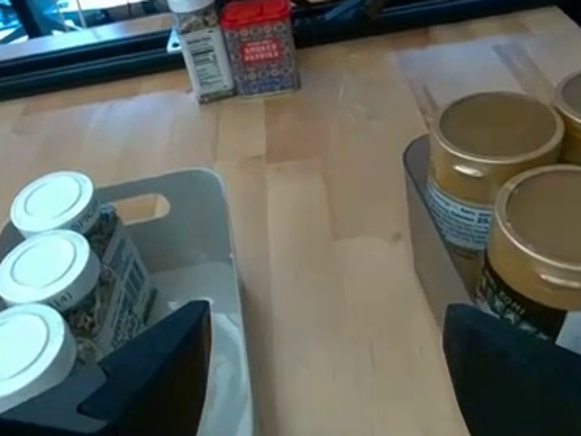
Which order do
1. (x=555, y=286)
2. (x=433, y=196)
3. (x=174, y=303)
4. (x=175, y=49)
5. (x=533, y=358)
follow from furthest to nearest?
1. (x=175, y=49)
2. (x=174, y=303)
3. (x=433, y=196)
4. (x=555, y=286)
5. (x=533, y=358)

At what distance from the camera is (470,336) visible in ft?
0.303

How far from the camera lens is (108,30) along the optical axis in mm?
687

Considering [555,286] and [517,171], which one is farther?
[517,171]

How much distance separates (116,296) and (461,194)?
0.178 m

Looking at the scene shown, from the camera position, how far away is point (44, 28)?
2083mm

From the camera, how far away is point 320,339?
0.308 meters

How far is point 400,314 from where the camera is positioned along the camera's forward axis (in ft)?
1.028

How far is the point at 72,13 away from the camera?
2.458 metres

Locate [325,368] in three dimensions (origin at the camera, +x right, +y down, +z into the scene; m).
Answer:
(0.020, 0.088, 0.294)

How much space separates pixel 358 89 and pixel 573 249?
345 millimetres

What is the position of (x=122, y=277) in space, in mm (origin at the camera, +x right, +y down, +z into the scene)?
(-92, 33, 273)

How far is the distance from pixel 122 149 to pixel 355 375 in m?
0.324

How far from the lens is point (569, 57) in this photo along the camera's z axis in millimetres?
493

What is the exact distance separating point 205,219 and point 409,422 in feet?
0.564

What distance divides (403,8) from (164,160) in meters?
0.323

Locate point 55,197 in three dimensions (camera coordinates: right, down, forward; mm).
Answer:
(-124, -11, 260)

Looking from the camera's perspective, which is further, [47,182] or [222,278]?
[222,278]

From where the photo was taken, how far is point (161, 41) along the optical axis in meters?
0.613

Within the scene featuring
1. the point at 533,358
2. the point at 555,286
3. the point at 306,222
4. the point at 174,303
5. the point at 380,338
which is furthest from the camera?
the point at 306,222

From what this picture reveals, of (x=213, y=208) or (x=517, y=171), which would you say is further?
(x=213, y=208)

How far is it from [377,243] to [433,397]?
0.117 meters

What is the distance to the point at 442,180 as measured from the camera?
251 millimetres
